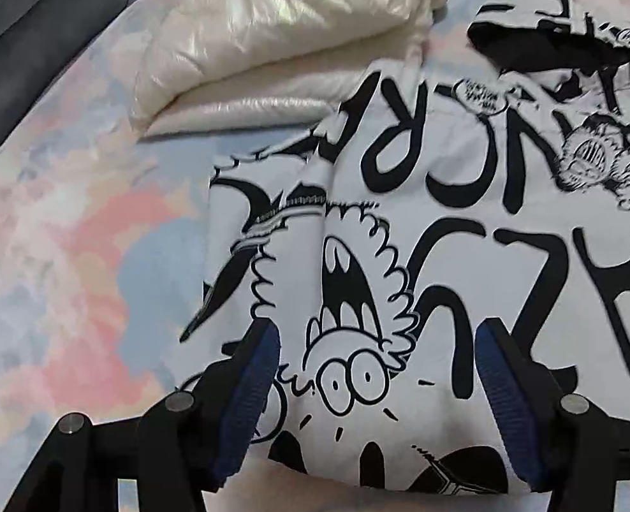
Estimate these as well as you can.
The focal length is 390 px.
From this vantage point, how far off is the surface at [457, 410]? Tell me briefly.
About 16.9 centimetres.
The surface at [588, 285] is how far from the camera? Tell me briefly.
Roughly 18.1 centimetres.
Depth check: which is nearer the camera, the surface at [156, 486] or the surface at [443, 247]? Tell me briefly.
The surface at [156, 486], it seems.
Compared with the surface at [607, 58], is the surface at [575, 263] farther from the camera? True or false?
False.
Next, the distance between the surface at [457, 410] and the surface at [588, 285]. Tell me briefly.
10.4 centimetres
